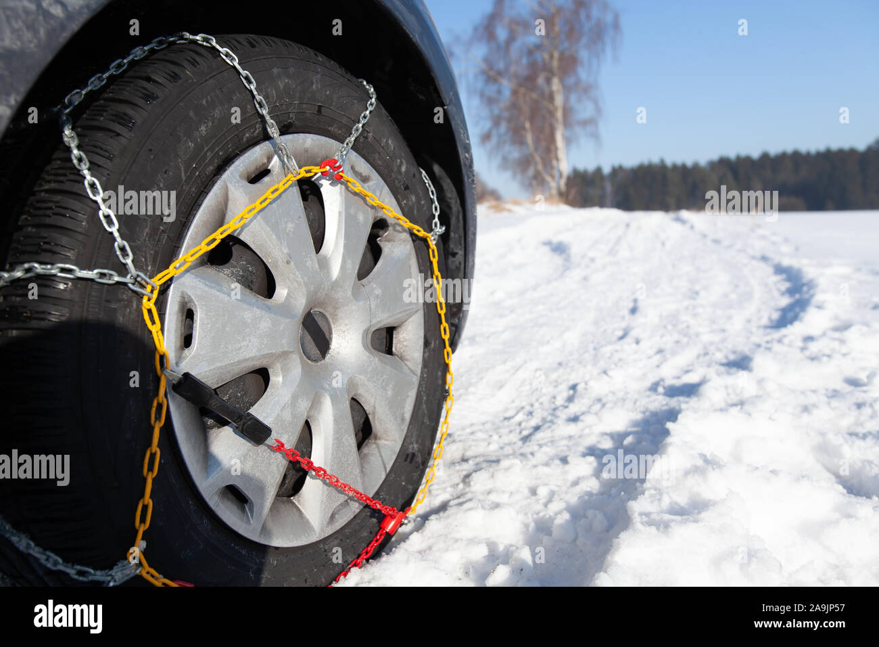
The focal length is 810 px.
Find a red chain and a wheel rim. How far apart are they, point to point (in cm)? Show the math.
Red chain: pixel (358, 495), depth ≈ 86.9 cm
Wheel rim: pixel (297, 346), depth ≈ 79.6 cm
Gap across the image ≈ 17.1 cm
Depth gap = 86.9 − 79.6 = 7.3 cm
Straight-line distance = √(gap across the image² + depth gap²) = √(17.1² + 7.3²) = 18.6 cm
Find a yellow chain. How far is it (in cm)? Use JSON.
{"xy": [163, 353], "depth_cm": 66.6}
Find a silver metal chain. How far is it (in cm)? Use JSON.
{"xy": [251, 88], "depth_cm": 76.0}
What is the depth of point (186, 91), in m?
0.704
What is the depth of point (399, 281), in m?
0.962
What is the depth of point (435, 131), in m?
1.021
